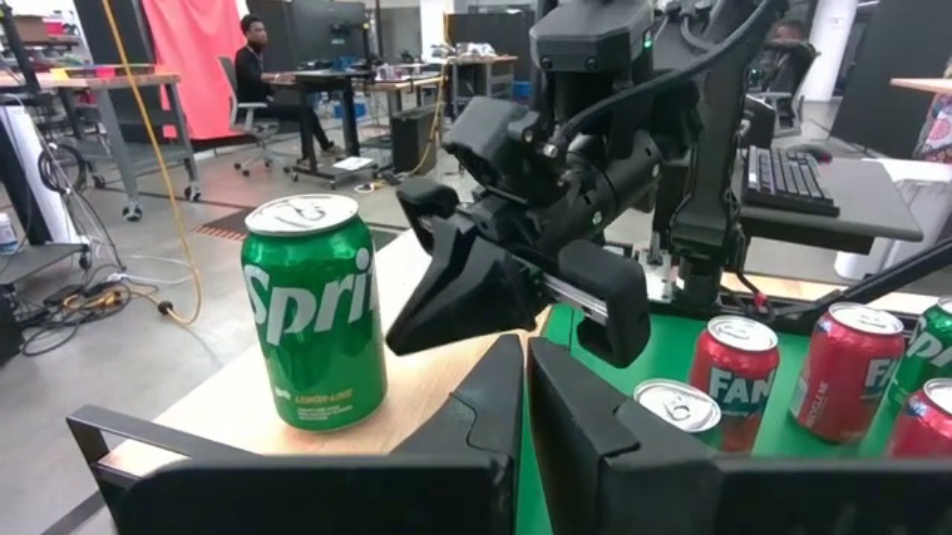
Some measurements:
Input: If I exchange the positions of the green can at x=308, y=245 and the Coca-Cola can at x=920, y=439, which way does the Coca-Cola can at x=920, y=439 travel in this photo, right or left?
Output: Left.
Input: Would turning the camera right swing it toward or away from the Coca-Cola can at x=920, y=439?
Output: Toward.
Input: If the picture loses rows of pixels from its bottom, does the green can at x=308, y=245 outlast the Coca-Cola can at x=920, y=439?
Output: Yes.
